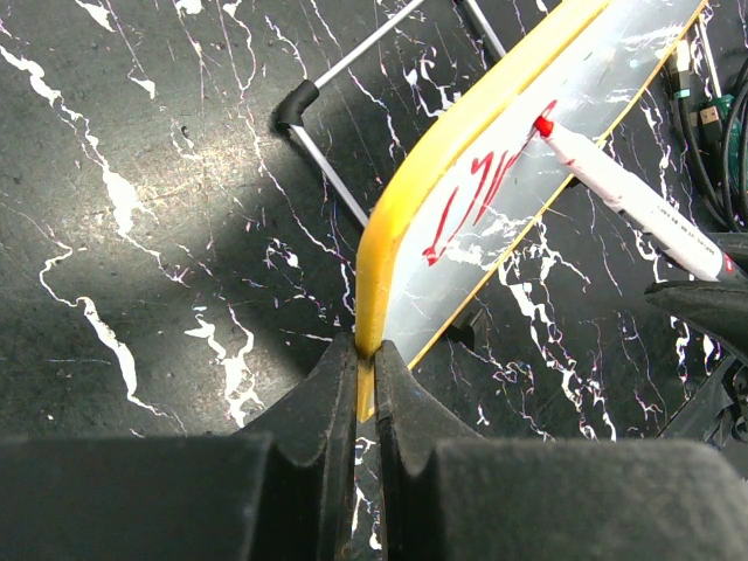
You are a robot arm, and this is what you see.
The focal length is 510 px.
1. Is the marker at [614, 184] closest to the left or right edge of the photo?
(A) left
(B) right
B
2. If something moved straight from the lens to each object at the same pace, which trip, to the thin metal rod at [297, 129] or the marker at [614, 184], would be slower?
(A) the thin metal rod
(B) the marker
A
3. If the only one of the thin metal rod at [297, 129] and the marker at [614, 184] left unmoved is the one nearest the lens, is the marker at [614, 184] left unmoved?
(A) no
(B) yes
B
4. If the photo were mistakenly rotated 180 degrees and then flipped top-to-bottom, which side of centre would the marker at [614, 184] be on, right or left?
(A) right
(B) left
B
